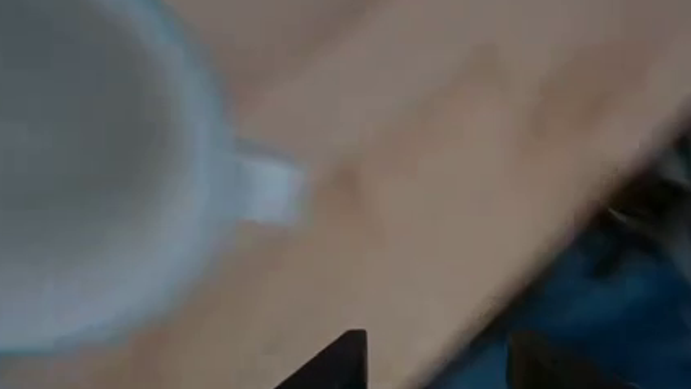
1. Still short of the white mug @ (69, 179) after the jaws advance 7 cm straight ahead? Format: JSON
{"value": true}
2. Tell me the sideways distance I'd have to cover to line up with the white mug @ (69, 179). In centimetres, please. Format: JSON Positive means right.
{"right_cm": -13.7}
